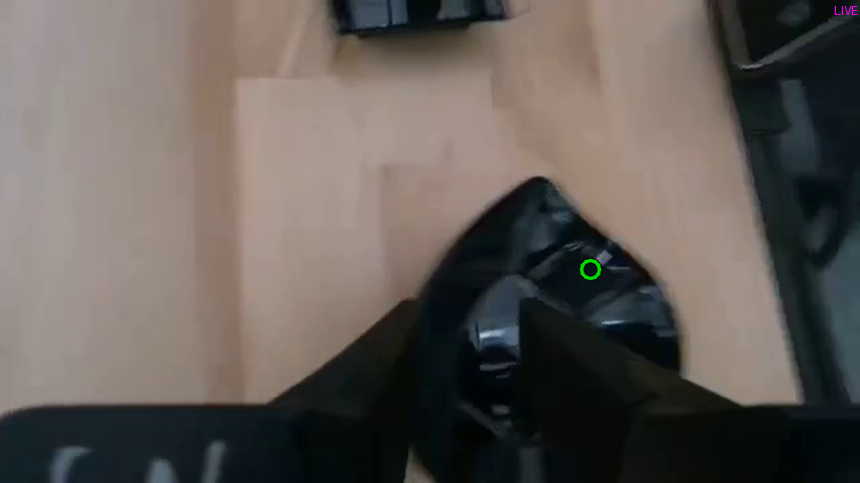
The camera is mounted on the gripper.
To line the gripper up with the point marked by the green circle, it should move 1.4 in to the right and 0.2 in up.
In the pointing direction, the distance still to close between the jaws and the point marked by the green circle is 0.8 in.
